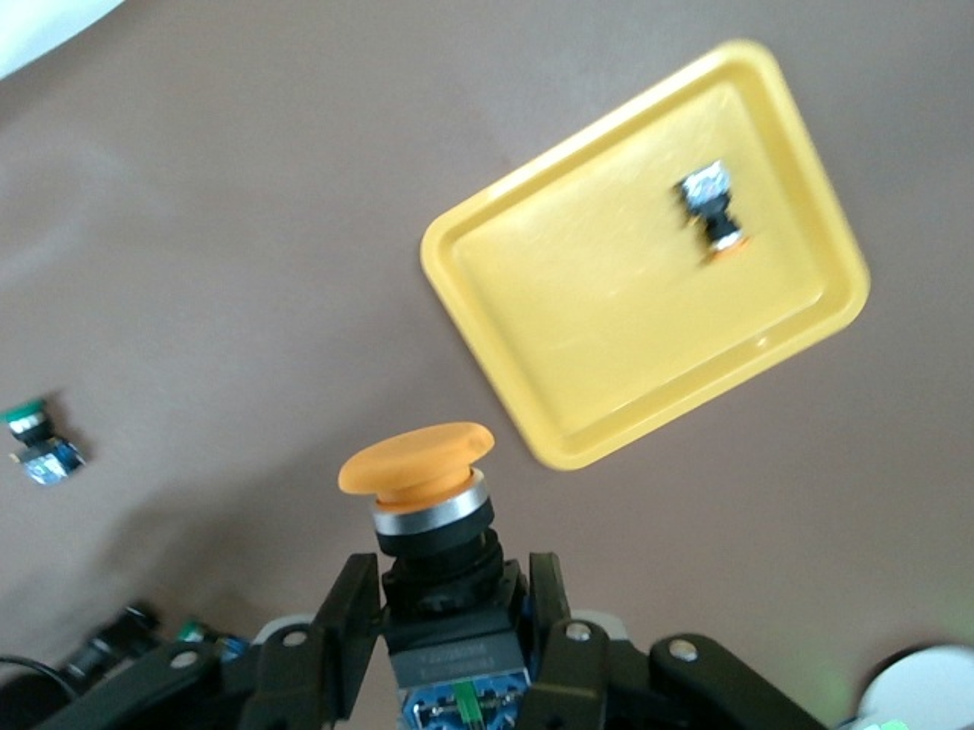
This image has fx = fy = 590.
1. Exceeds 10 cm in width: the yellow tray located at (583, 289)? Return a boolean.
true
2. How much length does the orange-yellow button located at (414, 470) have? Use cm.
4 cm
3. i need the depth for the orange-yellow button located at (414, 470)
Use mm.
133 mm
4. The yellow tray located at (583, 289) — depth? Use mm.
541 mm
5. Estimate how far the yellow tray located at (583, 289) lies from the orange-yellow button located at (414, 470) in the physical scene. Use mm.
431 mm
